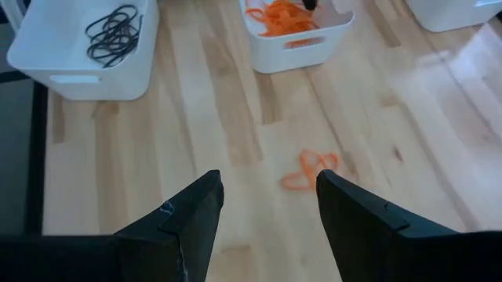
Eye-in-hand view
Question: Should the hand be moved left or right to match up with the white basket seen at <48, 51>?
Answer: Left.

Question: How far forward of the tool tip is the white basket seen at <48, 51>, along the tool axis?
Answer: ~26.2 cm.

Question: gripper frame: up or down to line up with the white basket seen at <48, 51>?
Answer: Up.

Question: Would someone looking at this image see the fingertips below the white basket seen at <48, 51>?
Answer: Yes.

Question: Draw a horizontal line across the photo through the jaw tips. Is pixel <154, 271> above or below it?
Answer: Below.

